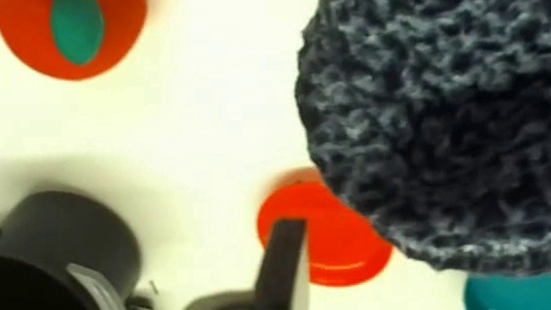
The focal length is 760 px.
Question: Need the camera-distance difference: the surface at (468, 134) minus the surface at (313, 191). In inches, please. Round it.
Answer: -9 inches.

